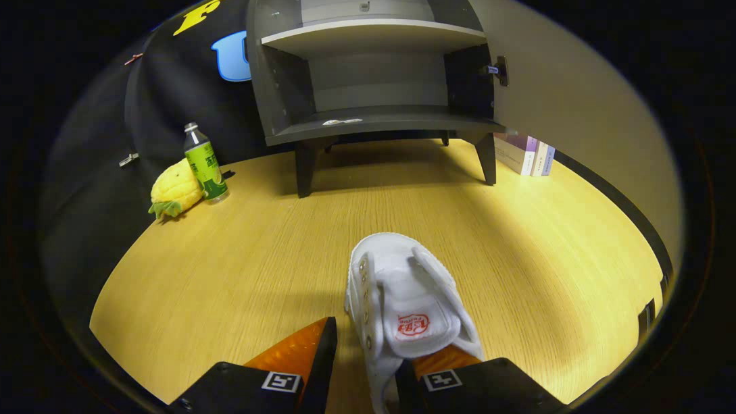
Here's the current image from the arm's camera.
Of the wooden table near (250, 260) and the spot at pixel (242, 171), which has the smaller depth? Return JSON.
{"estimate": "wooden table near (250, 260)"}
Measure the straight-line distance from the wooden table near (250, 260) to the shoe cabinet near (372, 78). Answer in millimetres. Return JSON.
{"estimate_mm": 554}
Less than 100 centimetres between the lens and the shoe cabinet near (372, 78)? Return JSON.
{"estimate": true}
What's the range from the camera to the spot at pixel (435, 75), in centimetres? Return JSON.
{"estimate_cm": 46.3}
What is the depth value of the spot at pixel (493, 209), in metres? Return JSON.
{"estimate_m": 0.288}
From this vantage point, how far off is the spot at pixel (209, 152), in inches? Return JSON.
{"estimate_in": 13.9}
